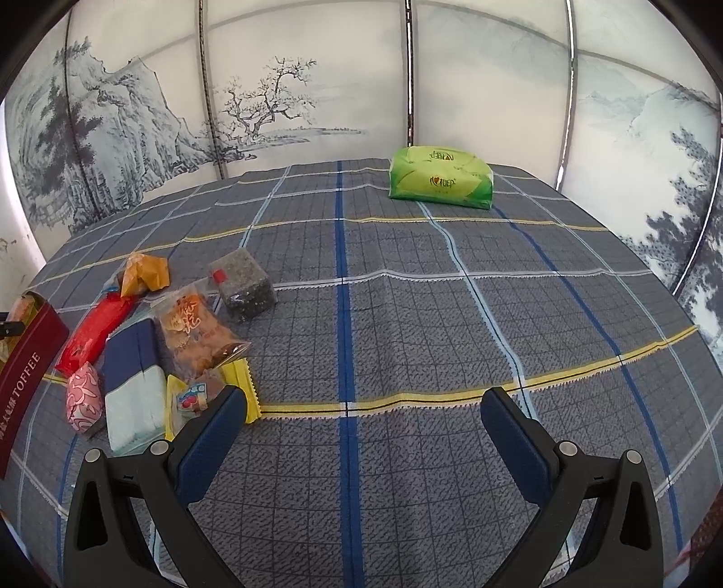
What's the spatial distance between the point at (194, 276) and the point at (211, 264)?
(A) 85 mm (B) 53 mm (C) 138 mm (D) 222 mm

(B)

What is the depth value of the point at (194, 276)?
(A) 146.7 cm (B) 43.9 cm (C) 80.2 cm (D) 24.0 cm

(D)

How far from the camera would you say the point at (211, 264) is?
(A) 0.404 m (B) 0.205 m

(B)

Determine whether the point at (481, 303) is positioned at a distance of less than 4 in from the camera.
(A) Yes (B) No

(B)

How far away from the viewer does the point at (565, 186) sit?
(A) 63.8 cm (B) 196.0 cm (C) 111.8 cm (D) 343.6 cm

(A)

